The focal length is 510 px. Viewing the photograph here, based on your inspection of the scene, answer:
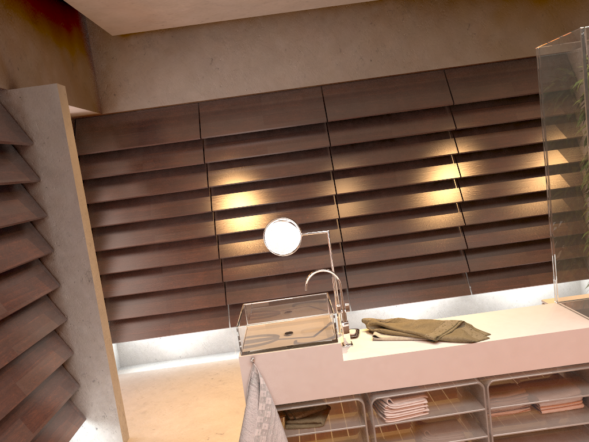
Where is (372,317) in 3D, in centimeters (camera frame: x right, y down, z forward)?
(66, 81, 429)

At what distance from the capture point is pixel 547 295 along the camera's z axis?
14.1ft

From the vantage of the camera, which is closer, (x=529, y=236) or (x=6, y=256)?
(x=6, y=256)

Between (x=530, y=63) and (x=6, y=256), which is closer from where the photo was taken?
(x=6, y=256)

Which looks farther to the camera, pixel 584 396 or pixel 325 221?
pixel 325 221

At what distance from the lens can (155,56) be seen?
12.8 ft

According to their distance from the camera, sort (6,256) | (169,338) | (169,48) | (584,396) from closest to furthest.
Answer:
1. (584,396)
2. (6,256)
3. (169,48)
4. (169,338)

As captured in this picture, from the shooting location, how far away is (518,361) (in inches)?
83.6

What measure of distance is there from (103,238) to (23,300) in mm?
1713

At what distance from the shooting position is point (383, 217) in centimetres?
409

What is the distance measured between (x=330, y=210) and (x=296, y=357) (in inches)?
80.8

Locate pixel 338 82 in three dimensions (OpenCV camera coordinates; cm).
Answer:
(34, -108, 398)

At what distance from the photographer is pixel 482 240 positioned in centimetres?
407

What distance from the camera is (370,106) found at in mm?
3946

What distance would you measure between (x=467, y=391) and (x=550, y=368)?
36 centimetres

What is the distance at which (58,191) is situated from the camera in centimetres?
268

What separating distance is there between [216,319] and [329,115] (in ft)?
6.07

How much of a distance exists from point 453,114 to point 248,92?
1608 mm

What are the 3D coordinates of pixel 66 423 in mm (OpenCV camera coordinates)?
(-1187, 1052, 2654)

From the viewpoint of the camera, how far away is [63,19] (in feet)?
11.3

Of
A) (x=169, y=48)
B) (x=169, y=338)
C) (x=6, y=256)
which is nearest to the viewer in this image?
(x=6, y=256)

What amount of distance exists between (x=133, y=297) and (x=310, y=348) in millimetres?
2450

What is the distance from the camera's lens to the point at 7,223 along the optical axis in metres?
2.30
